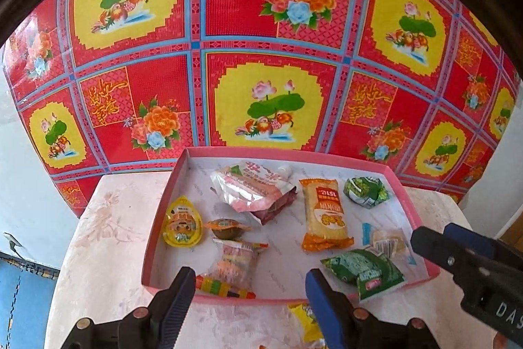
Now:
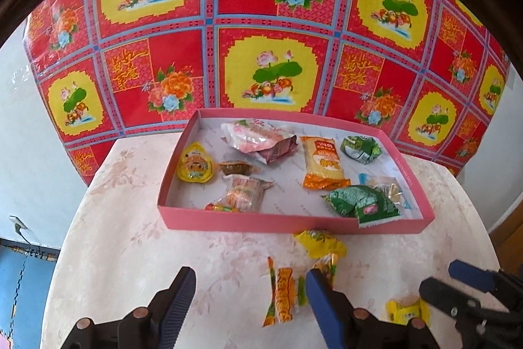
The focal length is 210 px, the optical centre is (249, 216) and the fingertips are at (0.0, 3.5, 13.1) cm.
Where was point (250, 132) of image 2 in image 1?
[243, 185]
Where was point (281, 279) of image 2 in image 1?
out of view
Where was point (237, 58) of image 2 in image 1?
[229, 90]
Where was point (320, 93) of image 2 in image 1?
[324, 129]
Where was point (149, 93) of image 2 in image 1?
[132, 129]
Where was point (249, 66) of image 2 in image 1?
[243, 99]
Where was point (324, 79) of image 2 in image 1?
[329, 113]
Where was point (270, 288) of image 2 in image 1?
out of view
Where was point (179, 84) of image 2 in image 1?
[164, 120]
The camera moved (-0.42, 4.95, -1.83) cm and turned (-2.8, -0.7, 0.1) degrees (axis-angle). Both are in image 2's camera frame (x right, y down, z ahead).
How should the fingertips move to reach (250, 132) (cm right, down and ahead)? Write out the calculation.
Match in image 1: (243, 185)
Lens distortion: too large to triangulate
Depth ≈ 19.9 cm
Right of the camera ≈ 0.1 cm
Down from the camera ≈ -8.5 cm
Offset = (right, down, depth) - fingertips = (0.1, -8.5, 19.9) - (0.0, 3.5, 13.1) = (0.1, -12.0, 6.8) cm
Between the fingers? no
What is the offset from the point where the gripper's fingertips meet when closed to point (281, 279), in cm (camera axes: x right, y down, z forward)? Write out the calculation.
Match in image 1: out of view, so can't triangulate
Depth ≈ 12.7 cm
Right of the camera ≈ 2.0 cm
Down from the camera ≈ 4.0 cm
Offset = (right, down, depth) - fingertips = (2.0, 4.0, 12.7) - (0.0, 3.5, 13.1) = (2.0, 0.5, -0.4) cm
Between the fingers? maybe
